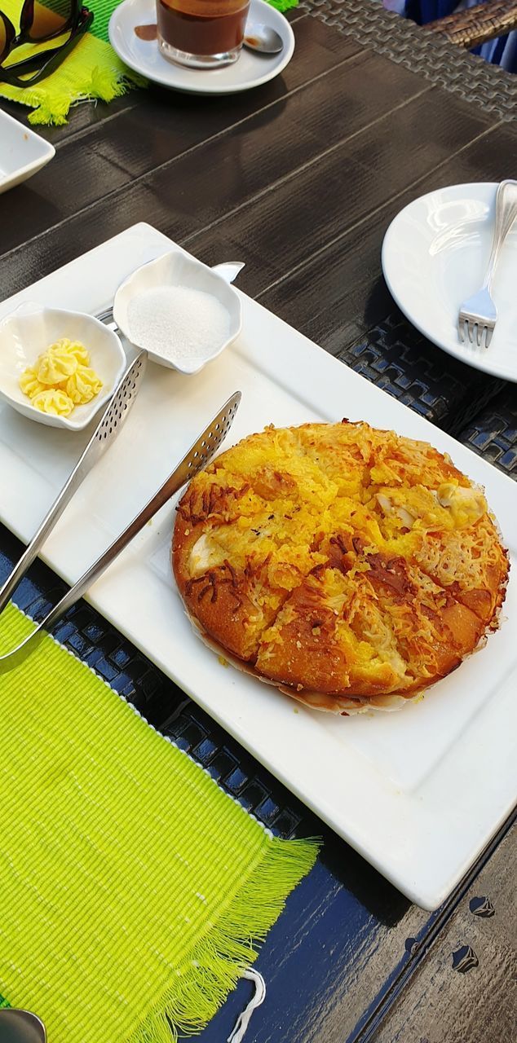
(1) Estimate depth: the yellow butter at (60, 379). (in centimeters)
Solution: That's 65.1 cm.
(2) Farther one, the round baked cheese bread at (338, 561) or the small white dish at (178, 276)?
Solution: The more distant is the small white dish.
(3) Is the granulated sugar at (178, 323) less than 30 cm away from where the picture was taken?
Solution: no
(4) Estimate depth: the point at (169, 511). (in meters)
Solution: I'd say 0.630 m.
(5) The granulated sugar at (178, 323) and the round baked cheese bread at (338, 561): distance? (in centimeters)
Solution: Around 20.6 cm, point to point.
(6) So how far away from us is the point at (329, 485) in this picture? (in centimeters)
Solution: I'd estimate 61.3 cm.
